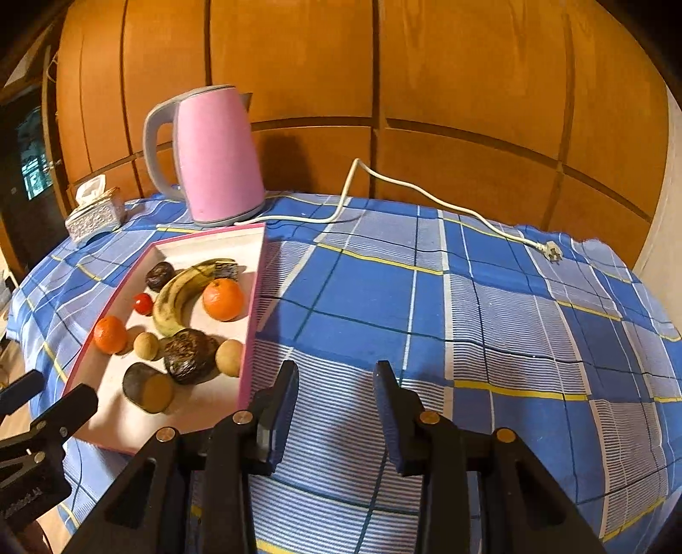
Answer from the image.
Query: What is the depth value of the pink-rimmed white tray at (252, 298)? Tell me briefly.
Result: Depth: 21.7 cm.
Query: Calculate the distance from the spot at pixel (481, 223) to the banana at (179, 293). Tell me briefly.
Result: Around 47.9 cm, point to point.
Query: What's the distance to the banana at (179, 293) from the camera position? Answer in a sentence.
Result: I'd estimate 23.9 cm.
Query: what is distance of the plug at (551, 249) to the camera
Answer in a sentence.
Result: The camera is 33.2 cm from the plug at (551, 249).
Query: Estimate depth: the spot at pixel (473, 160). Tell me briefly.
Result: About 39.4 cm.
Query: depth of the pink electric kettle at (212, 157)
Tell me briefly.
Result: Maybe 32.8 cm.
